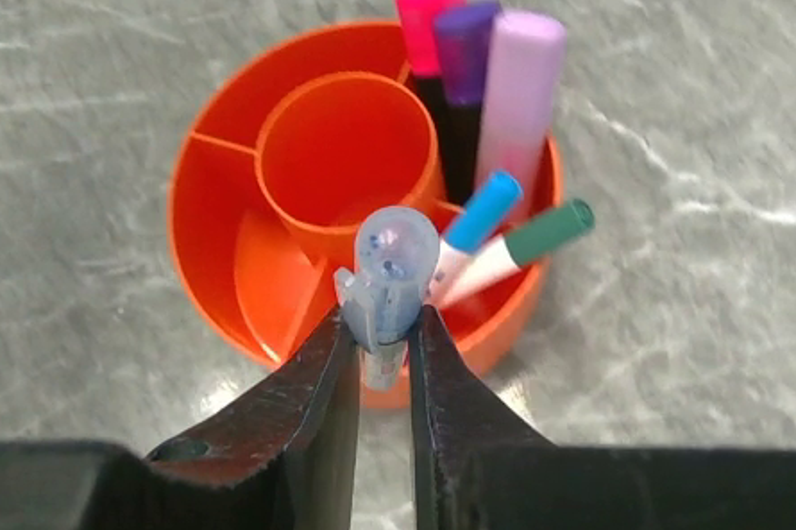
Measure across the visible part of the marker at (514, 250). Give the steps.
Real span ≈ 5.7 cm
Edge pixels: (451, 285), (589, 209)
Span in pixels = √((589 - 451)² + (285 - 209)²) = 158 px
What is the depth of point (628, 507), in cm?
3.3
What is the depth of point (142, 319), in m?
0.360
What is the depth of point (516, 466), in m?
0.034
